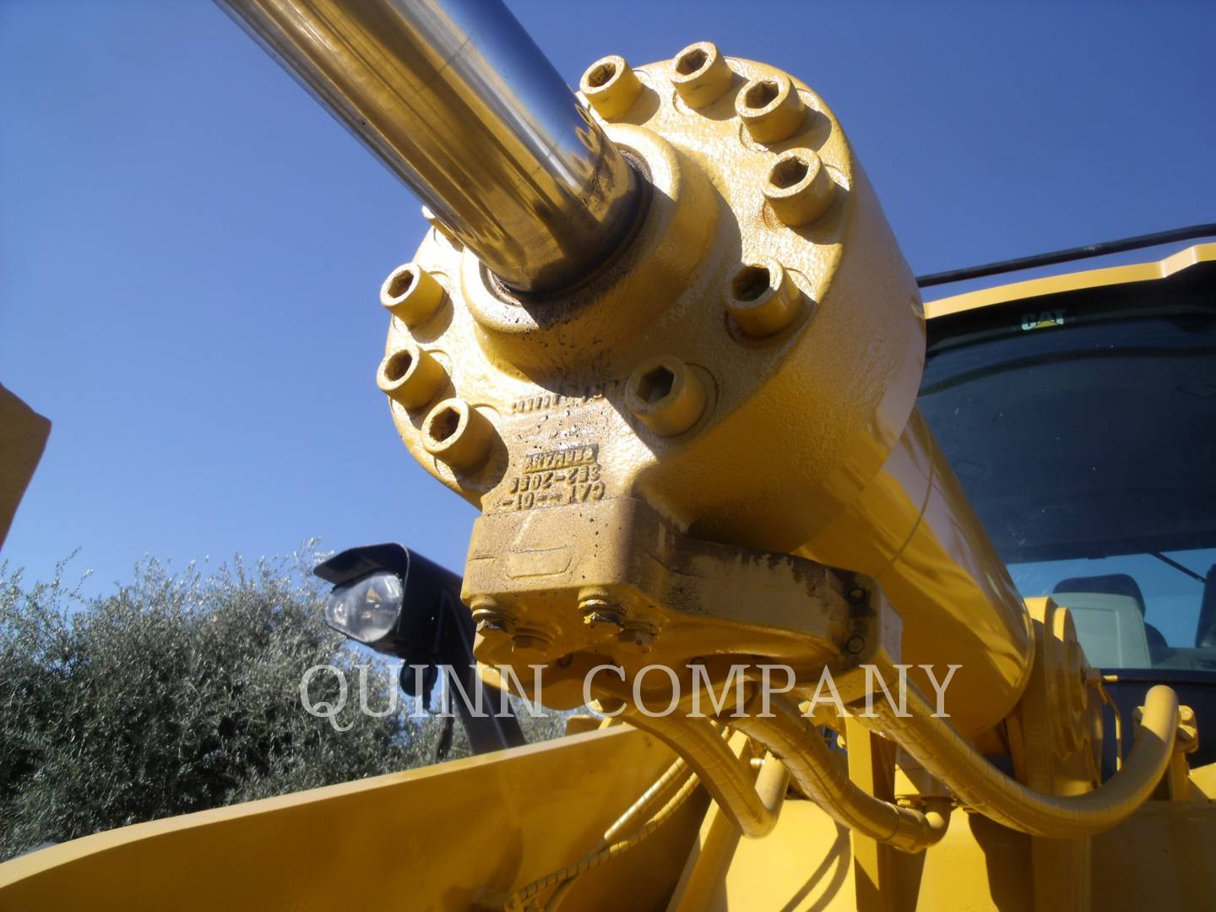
distance camera the black light housing seen at [415, 627]
3.32 m.
Who's farther from the camera here, the headlight lens seen at [366, 605] or the hydraulic hose seen at [1011, 790]?
The headlight lens.
Judging by the image, how wide do you think the headlight lens seen at [366, 605] is?
0.16 m.
